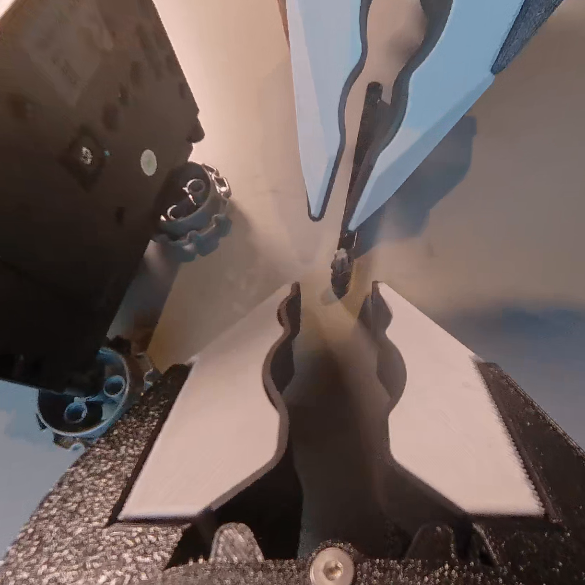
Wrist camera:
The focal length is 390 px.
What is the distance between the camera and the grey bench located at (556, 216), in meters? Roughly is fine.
0.16 m
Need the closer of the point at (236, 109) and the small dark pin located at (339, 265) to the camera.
the small dark pin located at (339, 265)
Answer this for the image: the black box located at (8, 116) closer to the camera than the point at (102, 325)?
yes
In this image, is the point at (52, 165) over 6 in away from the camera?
no
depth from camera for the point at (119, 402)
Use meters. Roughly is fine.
0.14 m
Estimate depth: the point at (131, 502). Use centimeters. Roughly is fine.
7 cm
